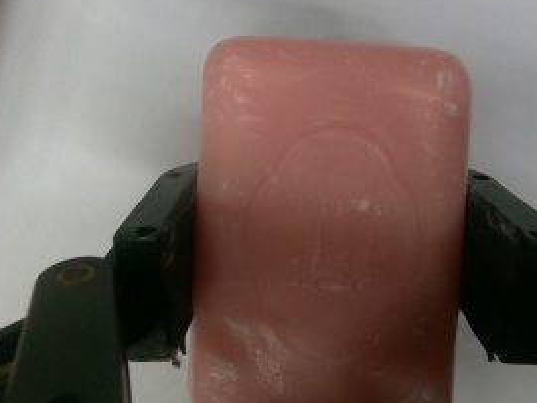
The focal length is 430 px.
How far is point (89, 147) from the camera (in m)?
0.141
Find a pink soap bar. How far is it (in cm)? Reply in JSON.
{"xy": [332, 182], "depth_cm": 6.8}
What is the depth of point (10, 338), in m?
0.062
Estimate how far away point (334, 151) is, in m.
0.068
